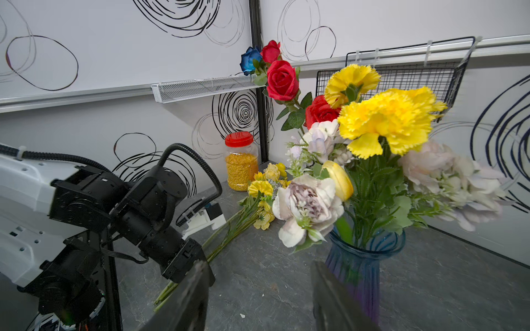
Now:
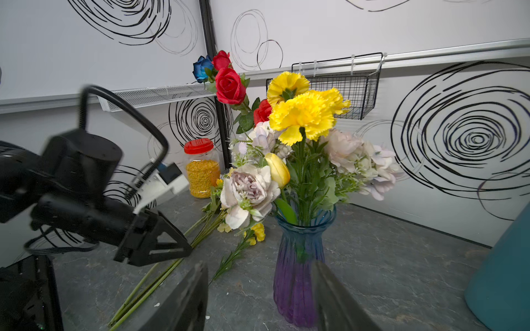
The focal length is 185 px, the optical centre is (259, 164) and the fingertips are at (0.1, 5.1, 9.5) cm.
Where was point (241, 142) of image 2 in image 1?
[296, 146]
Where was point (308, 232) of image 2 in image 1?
[368, 257]
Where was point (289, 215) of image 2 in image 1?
[344, 233]
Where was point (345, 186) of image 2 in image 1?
[422, 208]
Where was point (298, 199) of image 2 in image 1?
[356, 215]
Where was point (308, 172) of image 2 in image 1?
[374, 186]
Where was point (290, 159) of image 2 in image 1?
[349, 166]
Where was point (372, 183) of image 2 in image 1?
[459, 208]
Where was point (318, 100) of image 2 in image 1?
[406, 102]
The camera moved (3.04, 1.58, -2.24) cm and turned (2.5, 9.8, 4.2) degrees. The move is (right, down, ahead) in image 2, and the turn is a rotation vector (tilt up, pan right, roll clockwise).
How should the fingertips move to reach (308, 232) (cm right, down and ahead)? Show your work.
Match in image 1: (368, 257)
Lens distortion: small
Without the rotation = (368, 257) rotated by (-2.5, -9.8, -4.2) degrees = (337, 252)
Parallax in x = 337 - 308 = 29 px
Pixels from centre = 337 - 259 = 78 px
Depth = (focal length * move right - pixels from centre * move ahead) / parallax = (185 * 3.04 - 78 * (-2.24)) / 29 = (562.4 - (-174.72)) / 29 = 737.12 / 29 = 25.4 cm
Right of the camera: about 6.7 cm
Down from the camera: about 8.7 cm
From the fingertips = (right, down, depth) - fingertips = (6.7, 8.7, 25.4) - (0.1, 5.1, 9.5) = (6.6, 3.6, 15.9) cm
Between the fingers? no
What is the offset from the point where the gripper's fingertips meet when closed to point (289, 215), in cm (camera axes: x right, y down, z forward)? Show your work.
Match in image 1: (344, 233)
Lens distortion: small
Without the rotation = (344, 233) rotated by (-2.5, -9.8, -4.2) degrees = (314, 233)
Parallax in x = 314 - 289 = 25 px
Pixels from centre = 314 - 259 = 55 px
Depth = (focal length * move right - pixels from centre * move ahead) / parallax = (185 * 3.04 - 55 * (-2.24)) / 25 = (562.4 - (-123.2)) / 25 = 685.6 / 25 = 27.4 cm
Right of the camera: about 4.4 cm
Down from the camera: about 7.1 cm
From the fingertips = (right, down, depth) - fingertips = (4.4, 7.1, 27.4) - (0.1, 5.1, 9.5) = (4.3, 2.0, 17.9) cm
Between the fingers? no
